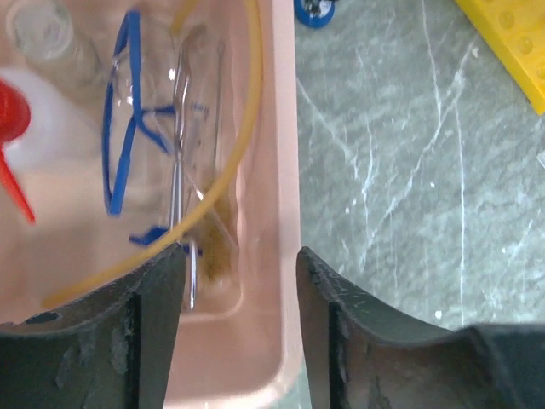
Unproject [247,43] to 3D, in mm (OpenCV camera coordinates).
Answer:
(-18, -112, 256)

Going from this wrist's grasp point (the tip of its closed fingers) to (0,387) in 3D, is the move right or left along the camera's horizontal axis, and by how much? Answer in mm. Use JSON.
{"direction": "left", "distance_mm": 20}

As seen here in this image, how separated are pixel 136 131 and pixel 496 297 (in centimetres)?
39.2

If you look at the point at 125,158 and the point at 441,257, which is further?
the point at 441,257

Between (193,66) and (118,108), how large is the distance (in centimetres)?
7.2

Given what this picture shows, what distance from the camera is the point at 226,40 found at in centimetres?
30.2

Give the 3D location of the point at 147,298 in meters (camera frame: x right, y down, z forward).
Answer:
(-0.032, 0.024, 0.092)

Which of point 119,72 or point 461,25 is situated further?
point 461,25

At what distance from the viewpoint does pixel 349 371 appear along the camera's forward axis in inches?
2.53

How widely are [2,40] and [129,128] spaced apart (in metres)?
0.110

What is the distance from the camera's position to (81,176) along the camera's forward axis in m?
0.295

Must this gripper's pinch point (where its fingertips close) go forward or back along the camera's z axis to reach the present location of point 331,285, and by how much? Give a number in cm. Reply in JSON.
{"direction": "back", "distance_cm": 4.9}

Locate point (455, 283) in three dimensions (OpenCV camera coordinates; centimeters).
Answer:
(18.5, 8.0, 38.0)

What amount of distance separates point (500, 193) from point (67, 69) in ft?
1.338

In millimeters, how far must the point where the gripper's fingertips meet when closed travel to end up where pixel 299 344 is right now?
75

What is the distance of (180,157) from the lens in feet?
1.004

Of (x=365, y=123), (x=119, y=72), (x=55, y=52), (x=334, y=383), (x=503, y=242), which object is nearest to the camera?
(x=334, y=383)

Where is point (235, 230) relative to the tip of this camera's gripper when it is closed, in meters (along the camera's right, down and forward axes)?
(-0.017, 0.003, 0.151)

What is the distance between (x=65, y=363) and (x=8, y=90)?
6.78 inches

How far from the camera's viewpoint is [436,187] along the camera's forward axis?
37.2 centimetres

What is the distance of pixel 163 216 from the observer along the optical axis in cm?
30.9

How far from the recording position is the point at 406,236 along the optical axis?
367mm

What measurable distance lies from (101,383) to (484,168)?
0.409 metres

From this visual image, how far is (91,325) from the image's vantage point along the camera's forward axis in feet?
0.216

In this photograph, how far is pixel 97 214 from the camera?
298mm

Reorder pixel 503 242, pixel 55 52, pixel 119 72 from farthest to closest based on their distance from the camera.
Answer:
pixel 503 242 > pixel 119 72 > pixel 55 52

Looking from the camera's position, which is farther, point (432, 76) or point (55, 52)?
point (432, 76)
